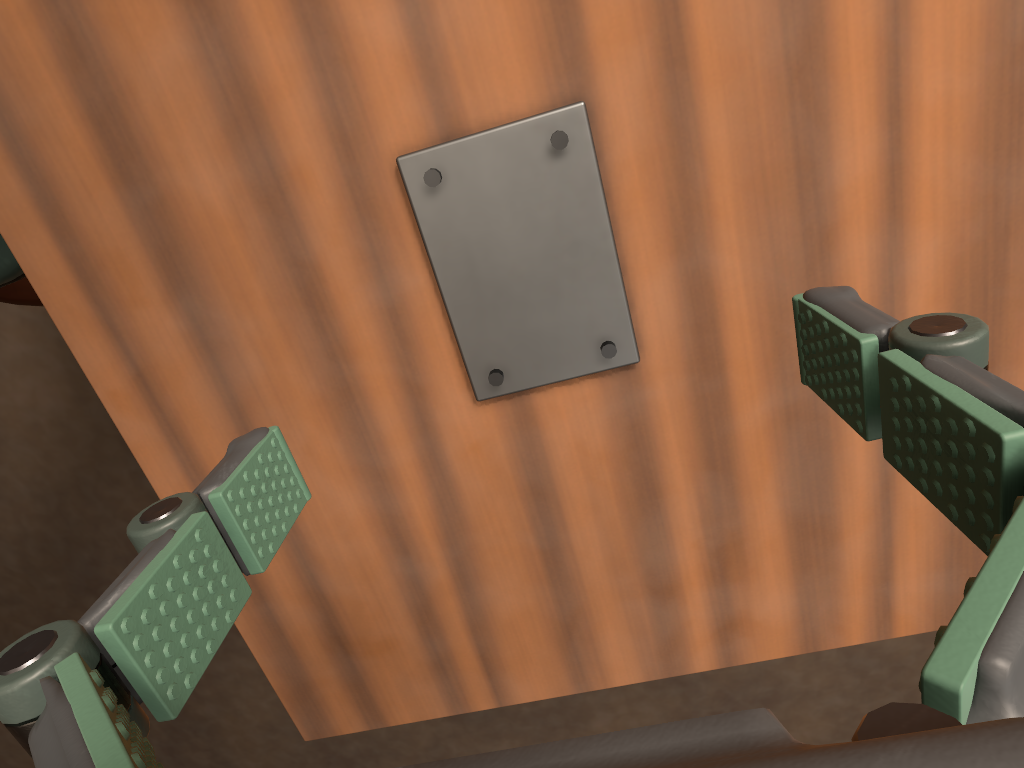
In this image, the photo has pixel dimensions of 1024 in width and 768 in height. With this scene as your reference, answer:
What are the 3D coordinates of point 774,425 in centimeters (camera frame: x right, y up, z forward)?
(14.5, -2.3, 34.8)

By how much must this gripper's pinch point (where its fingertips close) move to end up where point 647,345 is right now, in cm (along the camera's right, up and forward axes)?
(6.6, 2.5, 16.1)

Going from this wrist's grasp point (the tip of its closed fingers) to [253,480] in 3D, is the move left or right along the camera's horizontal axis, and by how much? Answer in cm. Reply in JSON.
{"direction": "left", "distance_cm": 7.0}

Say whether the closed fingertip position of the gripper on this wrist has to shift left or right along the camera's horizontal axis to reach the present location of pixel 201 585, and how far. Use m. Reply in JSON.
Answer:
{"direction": "left", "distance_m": 0.070}

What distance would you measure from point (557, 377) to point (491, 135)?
0.405ft

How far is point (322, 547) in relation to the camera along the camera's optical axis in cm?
39.1

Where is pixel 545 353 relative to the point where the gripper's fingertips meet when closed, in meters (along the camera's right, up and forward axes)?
(0.012, 0.021, 0.158)

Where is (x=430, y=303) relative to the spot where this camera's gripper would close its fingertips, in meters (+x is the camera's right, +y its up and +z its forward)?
(-0.047, 0.046, 0.155)

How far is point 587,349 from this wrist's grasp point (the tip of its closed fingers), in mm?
161

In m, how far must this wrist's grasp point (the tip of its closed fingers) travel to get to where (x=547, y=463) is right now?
0.196

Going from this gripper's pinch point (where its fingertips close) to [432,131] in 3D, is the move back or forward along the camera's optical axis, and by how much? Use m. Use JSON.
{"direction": "forward", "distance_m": 0.121}

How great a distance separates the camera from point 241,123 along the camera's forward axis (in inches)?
11.49

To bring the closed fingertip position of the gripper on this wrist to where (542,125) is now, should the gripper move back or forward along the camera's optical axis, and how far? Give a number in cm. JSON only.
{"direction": "forward", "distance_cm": 11.3}

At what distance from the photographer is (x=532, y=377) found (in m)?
0.334

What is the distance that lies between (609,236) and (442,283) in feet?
0.277

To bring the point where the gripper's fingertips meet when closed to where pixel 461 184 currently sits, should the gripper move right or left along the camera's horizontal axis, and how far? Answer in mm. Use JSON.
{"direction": "left", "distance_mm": 29}

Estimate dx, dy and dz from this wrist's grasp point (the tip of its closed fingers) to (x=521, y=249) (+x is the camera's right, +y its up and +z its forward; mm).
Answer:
(-1, 70, 136)

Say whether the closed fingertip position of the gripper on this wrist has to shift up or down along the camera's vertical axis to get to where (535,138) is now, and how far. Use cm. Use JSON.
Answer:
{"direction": "up", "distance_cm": 11.6}

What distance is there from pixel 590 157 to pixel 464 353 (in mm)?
114

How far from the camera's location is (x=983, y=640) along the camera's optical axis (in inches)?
2.46
